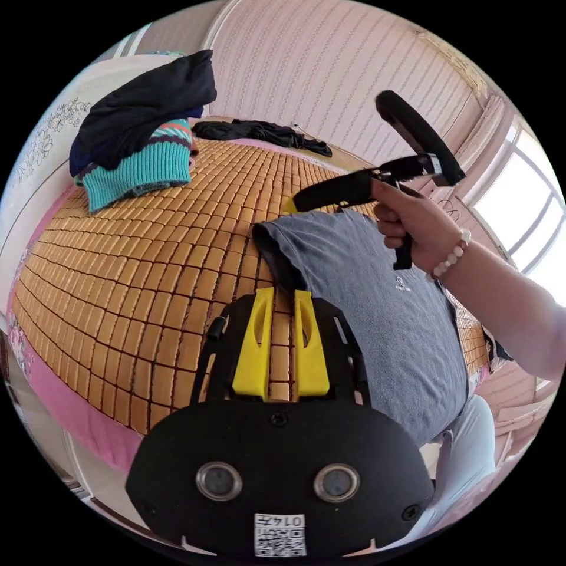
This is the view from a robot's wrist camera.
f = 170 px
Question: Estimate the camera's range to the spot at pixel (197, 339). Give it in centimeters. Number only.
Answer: 17.0

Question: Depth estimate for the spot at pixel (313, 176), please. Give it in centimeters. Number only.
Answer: 51.9

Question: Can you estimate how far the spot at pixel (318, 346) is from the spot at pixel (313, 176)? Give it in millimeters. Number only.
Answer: 626

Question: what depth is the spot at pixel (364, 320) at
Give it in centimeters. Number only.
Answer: 25.1

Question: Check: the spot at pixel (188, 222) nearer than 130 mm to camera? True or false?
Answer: False

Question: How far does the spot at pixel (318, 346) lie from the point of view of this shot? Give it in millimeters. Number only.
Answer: 78

